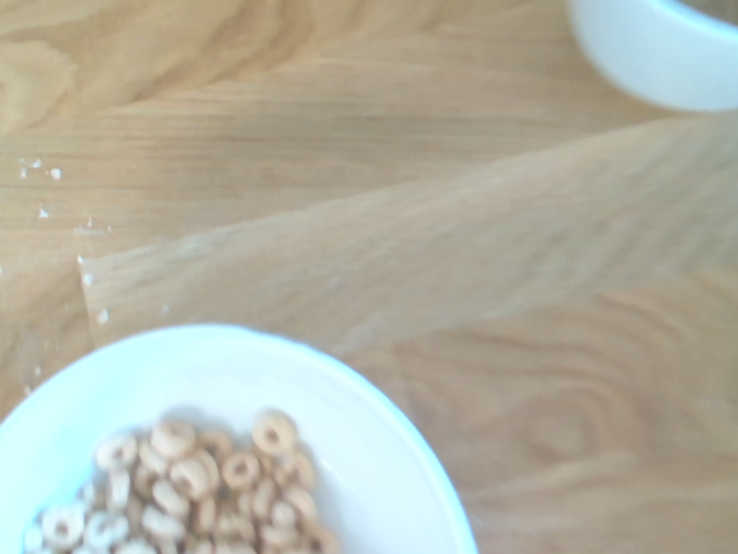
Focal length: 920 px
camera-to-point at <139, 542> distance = 27 cm
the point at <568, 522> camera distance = 29 cm
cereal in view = yes
